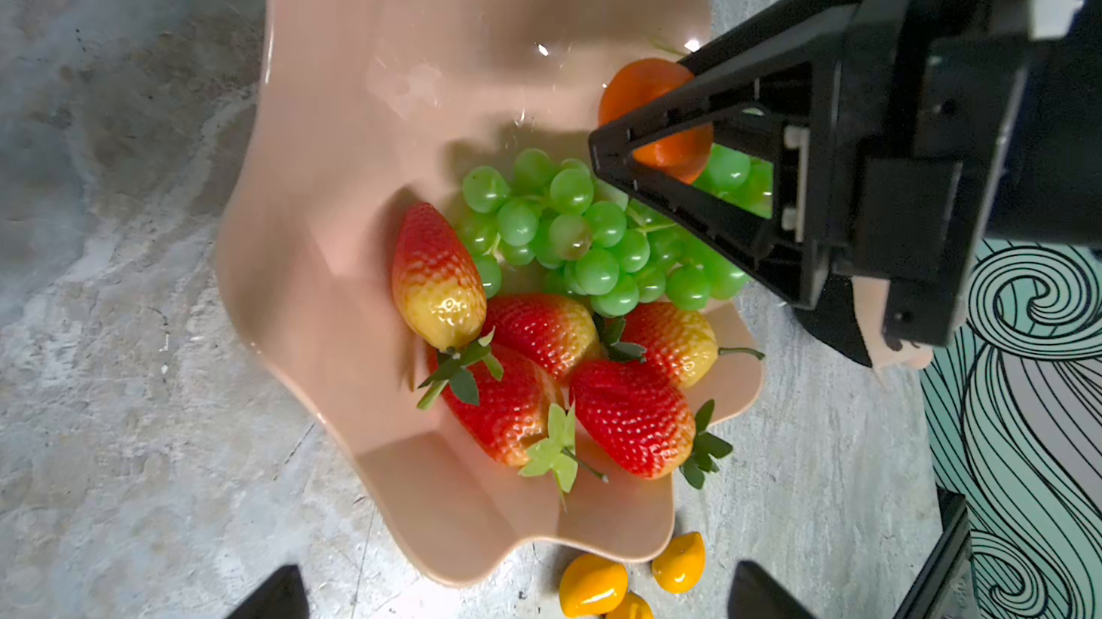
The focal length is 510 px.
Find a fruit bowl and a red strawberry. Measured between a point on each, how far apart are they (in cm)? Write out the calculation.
Fruit bowl: at (451, 25), depth ≈ 21.0 cm
Red strawberry: at (436, 288), depth ≈ 18.2 cm
Offset across the image ≈ 10.3 cm
Depth offset = 21.0 − 18.2 = 2.8 cm
Distance = √(offset across the image² + depth offset²) = √(10.3² + 2.8²) = 10.7 cm
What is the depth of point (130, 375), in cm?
16.6
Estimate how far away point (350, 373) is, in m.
0.17
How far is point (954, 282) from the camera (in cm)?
11.1
